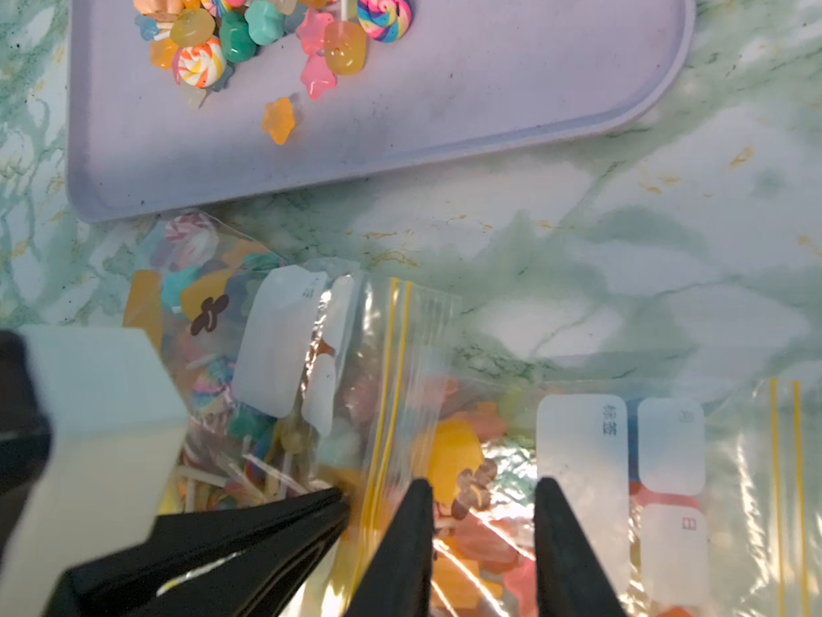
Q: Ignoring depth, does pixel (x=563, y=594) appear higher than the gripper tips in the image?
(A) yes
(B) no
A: (B) no
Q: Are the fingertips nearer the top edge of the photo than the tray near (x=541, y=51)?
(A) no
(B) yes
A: (A) no
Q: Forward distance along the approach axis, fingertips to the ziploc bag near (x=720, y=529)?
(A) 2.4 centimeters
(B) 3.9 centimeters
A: (A) 2.4 centimeters
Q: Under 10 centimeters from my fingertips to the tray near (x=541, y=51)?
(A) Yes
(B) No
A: (B) No
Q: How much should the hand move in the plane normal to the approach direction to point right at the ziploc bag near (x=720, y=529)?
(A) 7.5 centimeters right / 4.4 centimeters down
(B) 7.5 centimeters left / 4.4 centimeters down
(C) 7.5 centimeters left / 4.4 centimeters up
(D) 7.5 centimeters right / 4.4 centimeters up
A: (A) 7.5 centimeters right / 4.4 centimeters down
